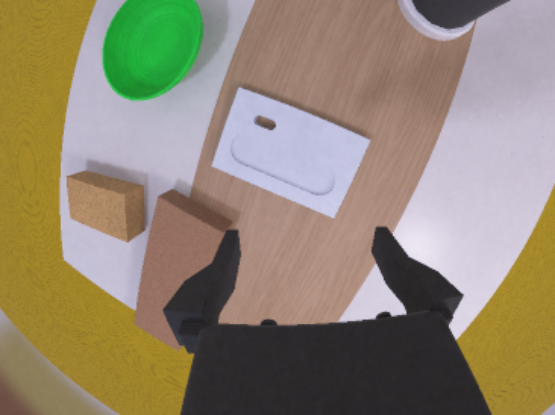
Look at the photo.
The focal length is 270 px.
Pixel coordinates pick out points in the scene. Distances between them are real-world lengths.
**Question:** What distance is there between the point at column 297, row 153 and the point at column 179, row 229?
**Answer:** ~15.8 centimetres

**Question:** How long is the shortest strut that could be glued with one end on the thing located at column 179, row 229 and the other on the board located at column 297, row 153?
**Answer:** ~5.4 centimetres

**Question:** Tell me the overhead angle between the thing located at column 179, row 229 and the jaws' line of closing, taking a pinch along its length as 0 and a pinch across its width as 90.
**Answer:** ~64 degrees

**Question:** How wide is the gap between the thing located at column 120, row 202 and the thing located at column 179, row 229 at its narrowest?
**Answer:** ~2.5 centimetres

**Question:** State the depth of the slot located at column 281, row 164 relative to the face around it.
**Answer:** ~0.4 centimetres

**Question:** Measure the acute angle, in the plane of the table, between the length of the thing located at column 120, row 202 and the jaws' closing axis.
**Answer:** ~10 degrees

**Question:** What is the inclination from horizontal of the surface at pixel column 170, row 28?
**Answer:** ~1 degree

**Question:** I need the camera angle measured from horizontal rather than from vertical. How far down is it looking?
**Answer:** ~68 degrees

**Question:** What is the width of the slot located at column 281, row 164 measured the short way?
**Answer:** ~3.3 centimetres

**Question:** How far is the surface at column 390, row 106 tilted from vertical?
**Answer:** ~90 degrees

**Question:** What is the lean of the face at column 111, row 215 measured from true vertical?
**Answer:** ~90 degrees

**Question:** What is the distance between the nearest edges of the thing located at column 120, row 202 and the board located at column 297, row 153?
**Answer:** ~11.1 centimetres

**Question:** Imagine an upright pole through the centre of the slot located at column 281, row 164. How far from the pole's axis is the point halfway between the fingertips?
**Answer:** ~3.8 centimetres

